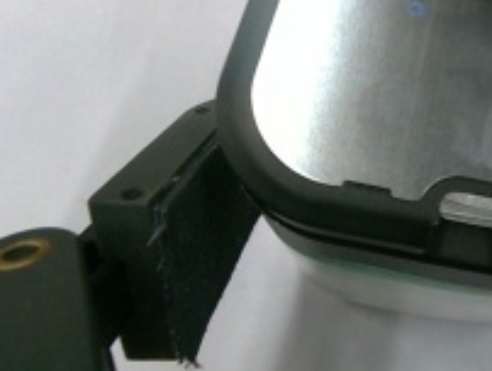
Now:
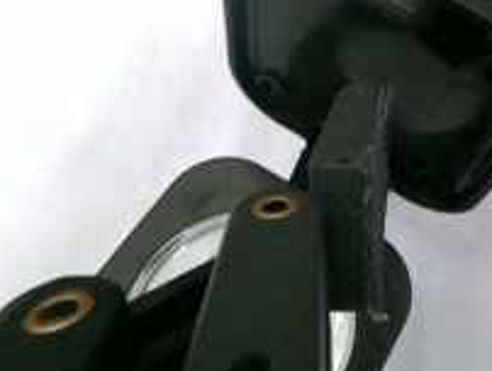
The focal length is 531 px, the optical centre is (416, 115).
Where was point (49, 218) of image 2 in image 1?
[113, 55]
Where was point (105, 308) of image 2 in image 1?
on the gripper
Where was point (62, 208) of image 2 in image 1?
[128, 45]
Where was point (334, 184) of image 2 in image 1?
on the gripper
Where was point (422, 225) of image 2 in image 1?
out of view
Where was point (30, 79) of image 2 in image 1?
out of view
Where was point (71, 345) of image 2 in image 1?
on the gripper
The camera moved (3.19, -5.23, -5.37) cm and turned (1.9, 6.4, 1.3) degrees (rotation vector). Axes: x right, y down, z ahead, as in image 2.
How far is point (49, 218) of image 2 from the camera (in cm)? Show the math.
Match in image 1: (113, 55)
Lens distortion: small
With the camera's turn undone = (113, 55) rotated by (-1.9, -6.4, -1.3) degrees = (29, 77)
Disparity in y = 77 − 218 = -141 px
Pixels from centre = 77 − 115 = -38 px
Depth = (focal length × move down − pixels from centre × move ahead) ÷ disparity = (531 × (-5.23) − (-38) × (-5.37)) ÷ (-141) = (-2777.13 − 204.06) ÷ (-141) = -2981.19 ÷ (-141) = 21.1 cm
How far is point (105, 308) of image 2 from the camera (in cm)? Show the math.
Match in image 1: it moves with the camera, so can't triangulate
Estimated depth ≈ 5.8 cm
